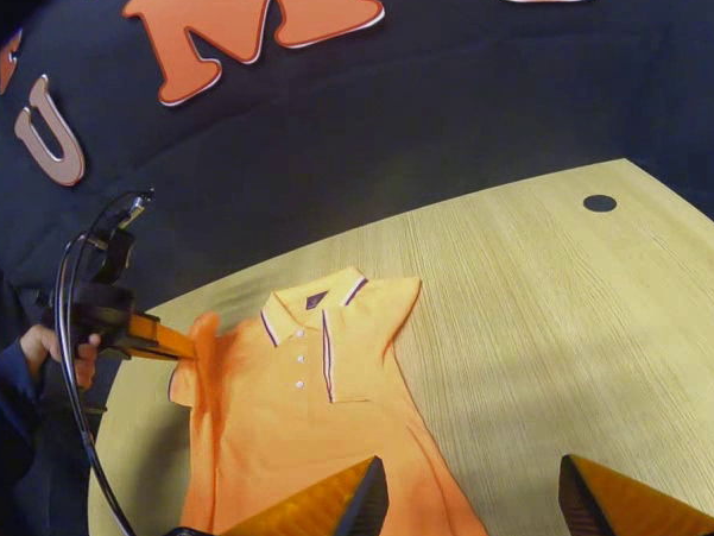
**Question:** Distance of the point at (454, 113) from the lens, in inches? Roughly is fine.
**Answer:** 20 in.

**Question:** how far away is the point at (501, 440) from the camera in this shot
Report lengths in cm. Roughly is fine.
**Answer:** 27 cm.

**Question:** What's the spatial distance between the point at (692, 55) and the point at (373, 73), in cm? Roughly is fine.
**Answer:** 51 cm.

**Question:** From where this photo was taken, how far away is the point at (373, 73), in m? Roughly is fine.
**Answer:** 0.47 m.

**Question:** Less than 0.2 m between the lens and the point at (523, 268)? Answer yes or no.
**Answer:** No.

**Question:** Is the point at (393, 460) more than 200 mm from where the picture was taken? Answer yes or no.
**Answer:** Yes.

